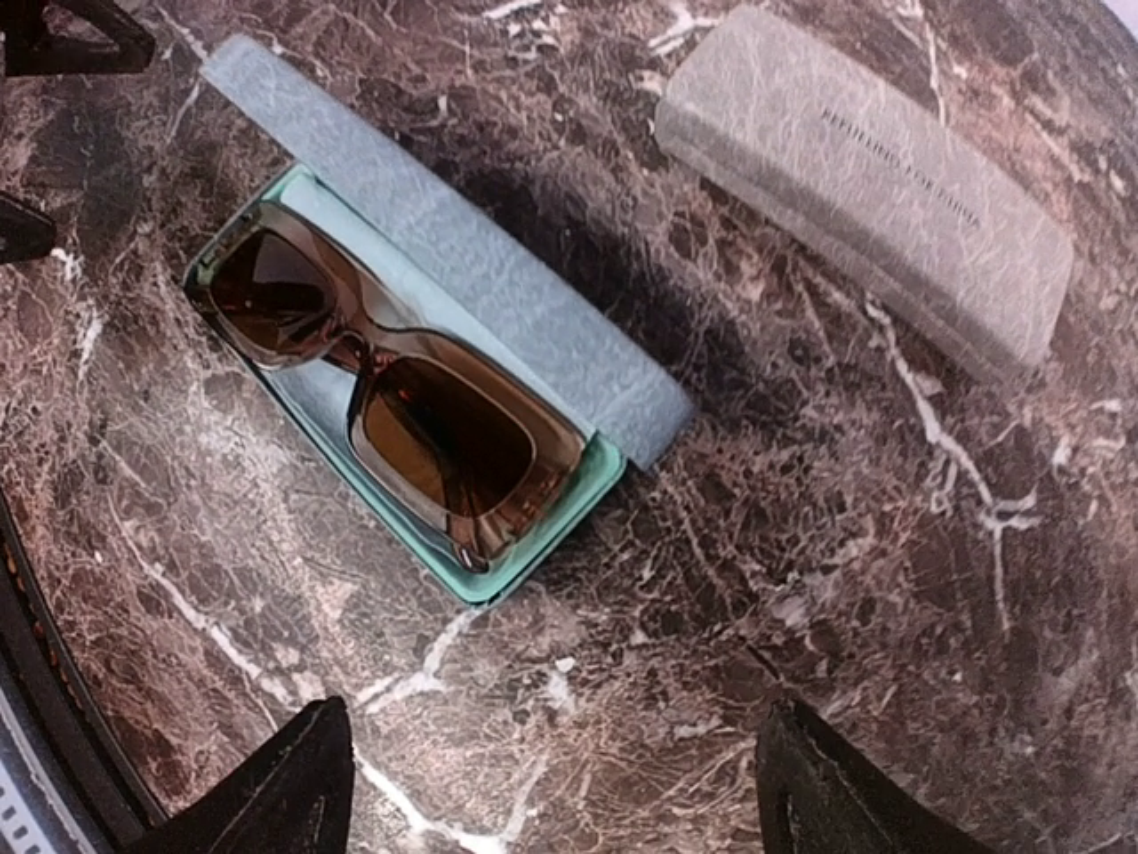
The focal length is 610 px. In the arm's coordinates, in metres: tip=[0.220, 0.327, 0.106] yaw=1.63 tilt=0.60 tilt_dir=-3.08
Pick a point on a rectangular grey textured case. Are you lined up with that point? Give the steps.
Rectangular grey textured case: pixel (795, 128)
Going straight down, the gripper lands at: (556, 638)
Offset right in the image ≈ 0.079 m
Offset up in the image ≈ 0.160 m
Image right, in the arm's axes = (cos(yaw), sin(yaw)) = (cos(1.63), sin(1.63)) = (-0.059, 0.998)
Image up, in the arm's axes = (-sin(yaw), cos(yaw)) = (-0.998, -0.059)
Move = offset right * image right + offset up * image up = 0.079 * (-0.059, 0.998) + 0.160 * (-0.998, -0.059) = (-0.164, 0.069) m
Goal = tip + move = (0.220, 0.327) + (-0.164, 0.069) = (0.056, 0.396) m
Length of the move = sqrt((-0.164)^2 + 0.069^2) = 0.178 m
Lined up (within 0.02 m)? 0.178 >= 0.02, so no
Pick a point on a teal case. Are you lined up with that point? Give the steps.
Teal case: pixel (313, 392)
Going straight down, the gripper lands at: (556, 638)
Offset right in the image ≈ -0.073 m
Offset up in the image ≈ 0.075 m
Image right, in the arm's axes = (cos(yaw), sin(yaw)) = (cos(1.63), sin(1.63)) = (-0.059, 0.998)
Image up, in the arm's axes = (-sin(yaw), cos(yaw)) = (-0.998, -0.059)
Move = offset right * image right + offset up * image up = -0.073 * (-0.059, 0.998) + 0.075 * (-0.998, -0.059) = (-0.071, -0.077) m
Goal = tip + move = (0.220, 0.327) + (-0.071, -0.077) = (0.149, 0.250) m
Length of the move = sqrt((-0.071)^2 + (-0.077)^2) = 0.105 m
Lined up (within 0.02 m)? 0.105 >= 0.02, so no
